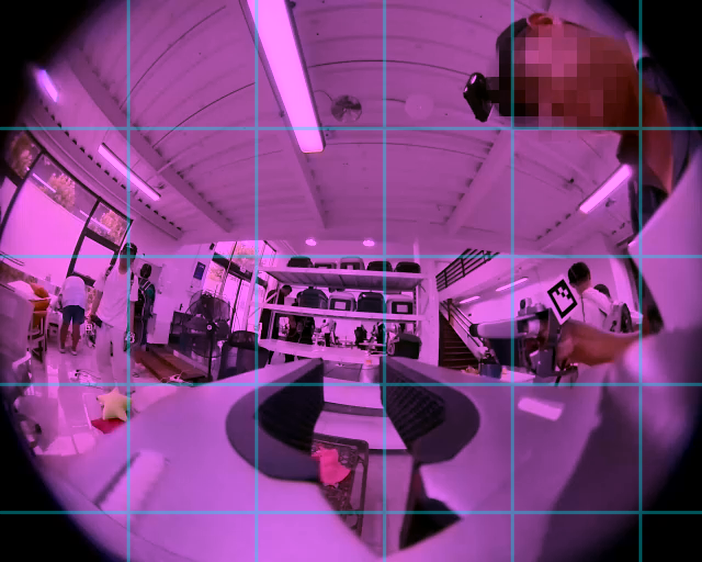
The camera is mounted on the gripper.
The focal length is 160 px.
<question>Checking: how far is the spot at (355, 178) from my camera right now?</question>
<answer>Approx. 1.72 metres</answer>
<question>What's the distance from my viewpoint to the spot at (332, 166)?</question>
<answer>Approx. 1.56 metres</answer>
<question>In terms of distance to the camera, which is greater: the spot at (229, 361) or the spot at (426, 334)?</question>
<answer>The spot at (426, 334)</answer>
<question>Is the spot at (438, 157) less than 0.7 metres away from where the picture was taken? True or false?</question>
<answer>False</answer>
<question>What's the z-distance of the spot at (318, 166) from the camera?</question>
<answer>Approx. 1.57 metres</answer>
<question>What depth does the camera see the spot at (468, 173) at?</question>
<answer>Approx. 1.40 metres</answer>
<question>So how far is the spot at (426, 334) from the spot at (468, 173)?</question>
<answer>Approx. 1.85 metres</answer>
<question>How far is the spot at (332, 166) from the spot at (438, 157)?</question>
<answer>Approx. 1.09 metres</answer>
